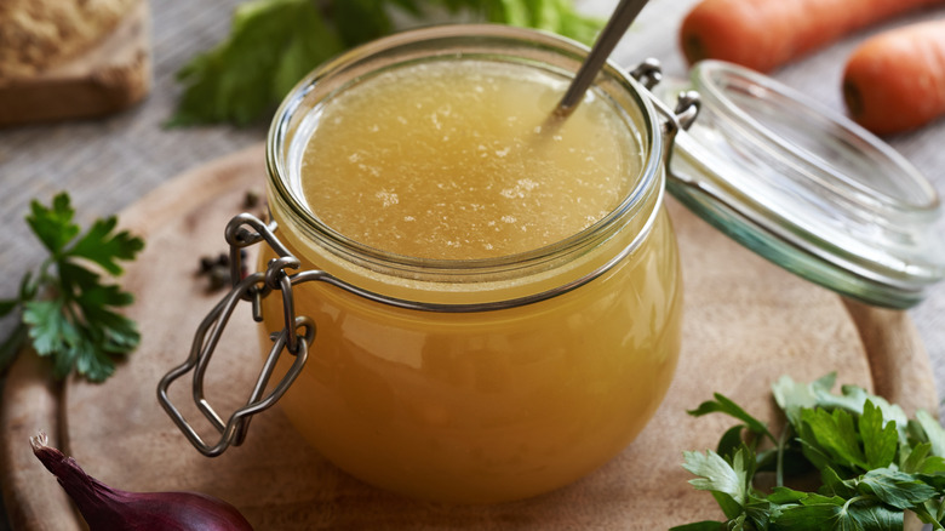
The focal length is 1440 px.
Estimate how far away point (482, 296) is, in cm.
33.8
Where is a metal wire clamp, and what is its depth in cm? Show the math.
Pixel: (216, 330)
Endpoints: (208, 456), (274, 223)
Size in pixels = √((274 - 208)² + (456 - 223)²) = 242 px
Real size ≈ 5.9 cm
Depth = focal length · real size / size in pixels = 1440 · 5.9 / 242 = 35.1 cm
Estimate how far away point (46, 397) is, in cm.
42.2
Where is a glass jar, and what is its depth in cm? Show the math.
Pixel: (479, 321)
Endpoints: (413, 34), (522, 496)
Size in pixels = √((522 - 413)² + (496 - 34)²) = 475 px
Real size ≈ 11.7 cm
Depth = focal length · real size / size in pixels = 1440 · 11.7 / 475 = 35.5 cm
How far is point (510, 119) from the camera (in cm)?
37.8
